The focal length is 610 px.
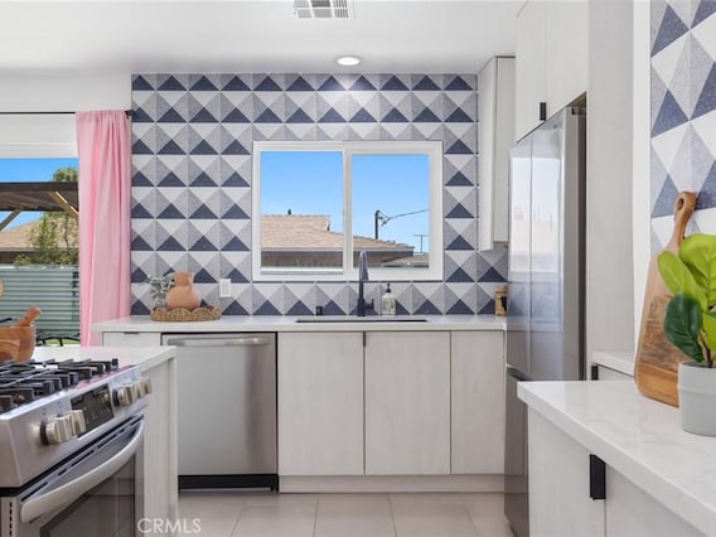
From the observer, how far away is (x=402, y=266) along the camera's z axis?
400 cm

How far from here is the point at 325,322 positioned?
3.44 m

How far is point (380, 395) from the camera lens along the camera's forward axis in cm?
332

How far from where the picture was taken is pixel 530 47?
278cm

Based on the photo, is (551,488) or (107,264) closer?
(551,488)

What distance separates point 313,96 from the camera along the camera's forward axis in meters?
3.89

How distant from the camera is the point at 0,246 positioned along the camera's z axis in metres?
4.14

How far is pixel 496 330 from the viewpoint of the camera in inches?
131

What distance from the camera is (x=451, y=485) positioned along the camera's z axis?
3.37 m

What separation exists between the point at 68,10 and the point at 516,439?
2.93 meters

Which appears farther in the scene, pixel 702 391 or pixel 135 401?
pixel 135 401

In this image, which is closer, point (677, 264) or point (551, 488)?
point (677, 264)

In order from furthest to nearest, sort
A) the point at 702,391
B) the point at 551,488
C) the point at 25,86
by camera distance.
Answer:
the point at 25,86
the point at 551,488
the point at 702,391

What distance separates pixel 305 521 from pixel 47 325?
234 centimetres

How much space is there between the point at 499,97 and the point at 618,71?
1.48m

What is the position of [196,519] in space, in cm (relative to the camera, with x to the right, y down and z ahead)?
(-79, 122, 295)

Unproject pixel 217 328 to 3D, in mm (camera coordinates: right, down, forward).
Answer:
(-758, 323, 3287)

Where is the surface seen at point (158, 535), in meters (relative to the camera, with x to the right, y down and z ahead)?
(-0.67, 0.89, 2.04)

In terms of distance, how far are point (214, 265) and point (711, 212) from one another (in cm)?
308

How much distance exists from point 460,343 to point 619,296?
1.26 metres

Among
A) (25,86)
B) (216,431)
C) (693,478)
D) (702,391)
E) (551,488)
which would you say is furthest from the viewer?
(25,86)

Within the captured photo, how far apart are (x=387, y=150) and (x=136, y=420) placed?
2637mm

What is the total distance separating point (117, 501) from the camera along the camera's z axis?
165 cm
